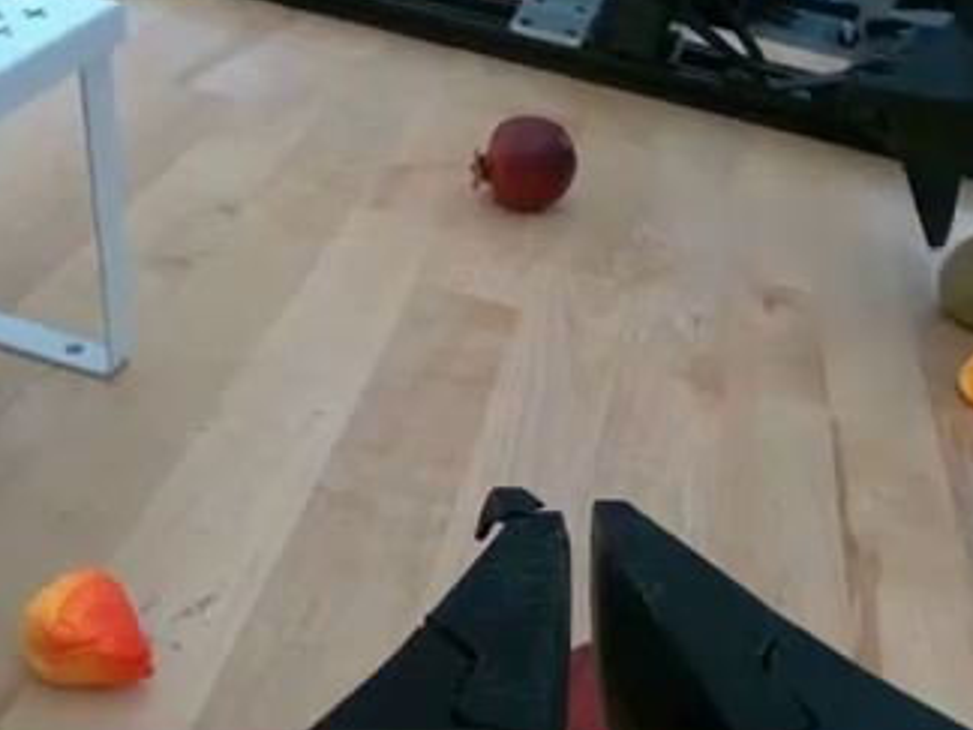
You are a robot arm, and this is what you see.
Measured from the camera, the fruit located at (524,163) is 0.487m away.
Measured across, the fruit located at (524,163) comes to 0.047m.
